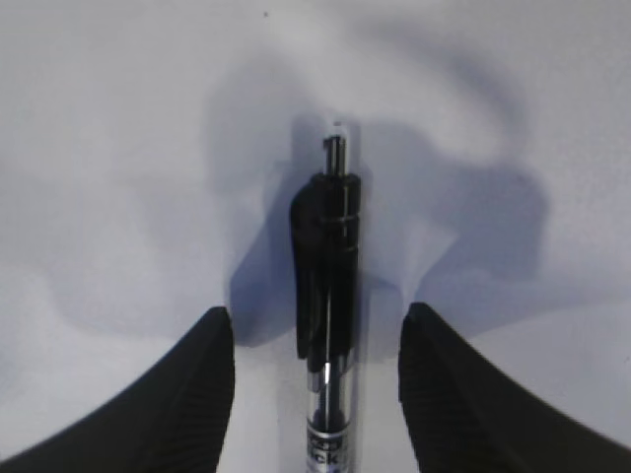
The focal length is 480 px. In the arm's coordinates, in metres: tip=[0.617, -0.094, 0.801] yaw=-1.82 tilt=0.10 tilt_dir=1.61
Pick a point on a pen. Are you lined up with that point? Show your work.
Pen: at (329, 297)
Going straight down, the gripper lands at: (312, 319)
Error right in the picture ≈ 0.004 m
Error up in the picture ≈ 0.011 m
Picture right, in the arm's axes = (cos(yaw), sin(yaw)) = (cos(-1.82), sin(-1.82)) = (-0.247, -0.969)
Picture up, in the arm's axes = (-sin(yaw), cos(yaw)) = (0.969, -0.247)
Move = error right * picture right + error up * picture up = 0.004 * (-0.247, -0.969) + 0.011 * (0.969, -0.247) = (0.010, -0.007) m
Target = tip + move = (0.617, -0.094) + (0.010, -0.007) = (0.627, -0.101) m
Distance to move = sqrt(0.010^2 + (-0.007)^2) = 0.012 m
Lined up (within 0.02 m)? 0.012 < 0.02, so yes
